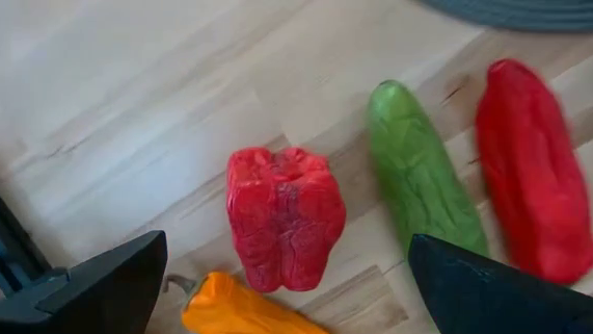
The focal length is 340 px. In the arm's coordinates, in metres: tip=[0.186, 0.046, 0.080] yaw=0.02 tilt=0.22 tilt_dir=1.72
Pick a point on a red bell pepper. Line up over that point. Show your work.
Red bell pepper: pixel (284, 217)
Spot straight below the gripper: (290, 219)
Offset right in the image ≈ -0.003 m
Offset up in the image ≈ 0.000 m
Image right, in the arm's axes = (cos(yaw), sin(yaw)) = (cos(0.02), sin(0.02)) = (1.000, 0.020)
Image up, in the arm's axes = (-sin(yaw), cos(yaw)) = (-0.020, 1.000)
Move = offset right × image right + offset up × image up = -0.003 × (1.000, 0.020) + 0.000 × (-0.020, 1.000) = (-0.003, 0.000) m
New position = tip + move = (0.186, 0.046) + (-0.003, 0.000) = (0.183, 0.046) m
Length of the move = √((-0.003)² + 0.000²) = 0.003 m
Already lined up (within 0.02 m)? 0.003 < 0.02, so yes
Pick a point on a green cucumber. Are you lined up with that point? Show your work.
Green cucumber: pixel (419, 172)
Spot straight below the gripper: (290, 219)
Offset right in the image ≈ 0.065 m
Offset up in the image ≈ 0.020 m
Image right, in the arm's axes = (cos(yaw), sin(yaw)) = (cos(0.02), sin(0.02)) = (1.000, 0.020)
Image up, in the arm's axes = (-sin(yaw), cos(yaw)) = (-0.020, 1.000)
Move = offset right × image right + offset up × image up = 0.065 × (1.000, 0.020) + 0.020 × (-0.020, 1.000) = (0.065, 0.021) m
New position = tip + move = (0.186, 0.046) + (0.065, 0.021) = (0.251, 0.067) m
Length of the move = √(0.065² + 0.021²) = 0.068 m
Lined up (within 0.02 m)? 0.068 ≥ 0.02, so no
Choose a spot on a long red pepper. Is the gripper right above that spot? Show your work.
Long red pepper: pixel (533, 172)
Spot straight below the gripper: (290, 219)
Offset right in the image ≈ 0.126 m
Offset up in the image ≈ 0.019 m
Image right, in the arm's axes = (cos(yaw), sin(yaw)) = (cos(0.02), sin(0.02)) = (1.000, 0.020)
Image up, in the arm's axes = (-sin(yaw), cos(yaw)) = (-0.020, 1.000)
Move = offset right × image right + offset up × image up = 0.126 × (1.000, 0.020) + 0.019 × (-0.020, 1.000) = (0.126, 0.022) m
New position = tip + move = (0.186, 0.046) + (0.126, 0.022) = (0.312, 0.068) m
Length of the move = √(0.126² + 0.022²) = 0.128 m
Lined up (within 0.02 m)? 0.128 ≥ 0.02, so no
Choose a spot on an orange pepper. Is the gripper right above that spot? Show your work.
Orange pepper: pixel (254, 333)
Spot straight below the gripper: (290, 219)
Offset right in the image ≈ -0.018 m
Offset up in the image ≈ -0.072 m
Image right, in the arm's axes = (cos(yaw), sin(yaw)) = (cos(0.02), sin(0.02)) = (1.000, 0.020)
Image up, in the arm's axes = (-sin(yaw), cos(yaw)) = (-0.020, 1.000)
Move = offset right × image right + offset up × image up = -0.018 × (1.000, 0.020) + (-0.072) × (-0.020, 1.000) = (-0.017, -0.072) m
New position = tip + move = (0.186, 0.046) + (-0.017, -0.072) = (0.169, -0.026) m
Length of the move = √((-0.017)² + (-0.072)²) = 0.074 m
Lined up (within 0.02 m)? 0.074 ≥ 0.02, so no
